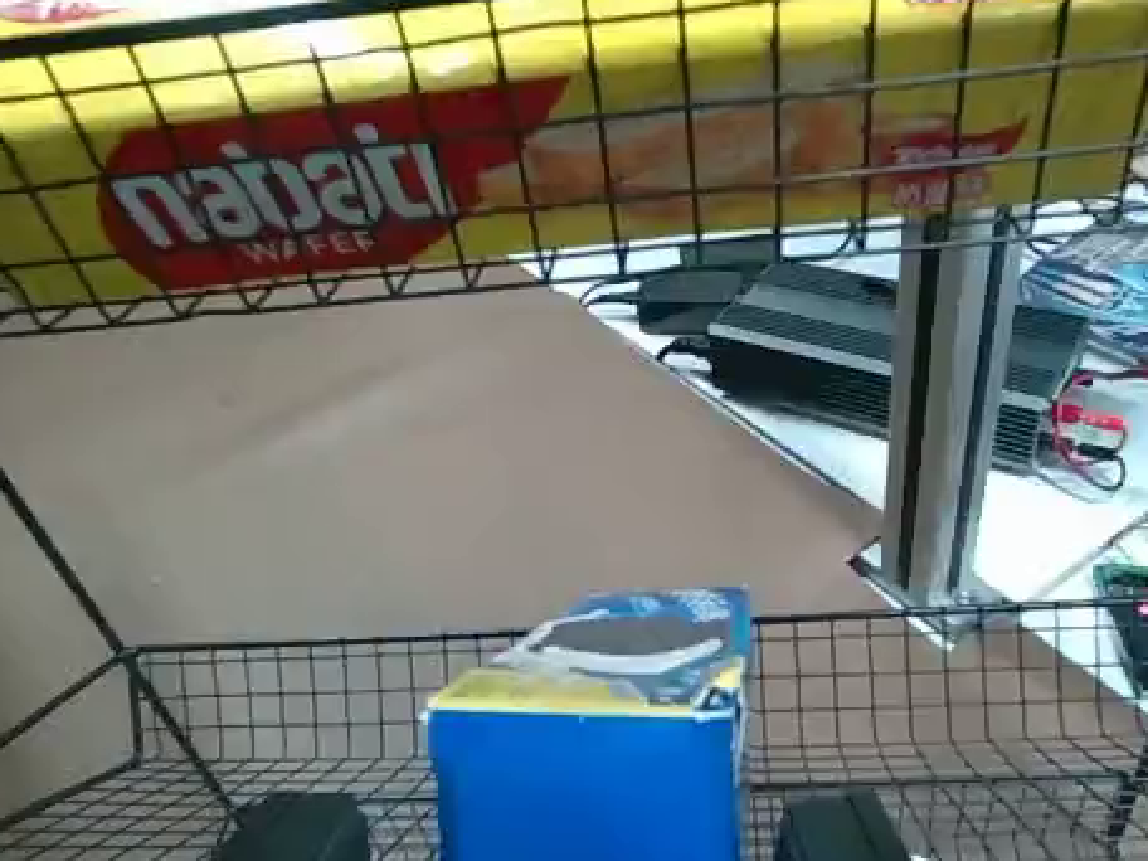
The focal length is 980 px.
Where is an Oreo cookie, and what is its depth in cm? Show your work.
Location: (592, 837)
Edges: (436, 788), (738, 790)
Size in the image = sqrt((738 - 436)^2 + (790 - 788)^2) = 302 px
True size ≈ 5.4 cm
Depth = focal length * true size / size in the image = 980 * 5.4 / 302 = 17.5 cm
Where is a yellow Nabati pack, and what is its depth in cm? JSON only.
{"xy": [577, 129], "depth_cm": 14.3}
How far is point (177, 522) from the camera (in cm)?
70.0
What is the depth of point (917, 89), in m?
0.138
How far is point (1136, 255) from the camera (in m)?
0.785
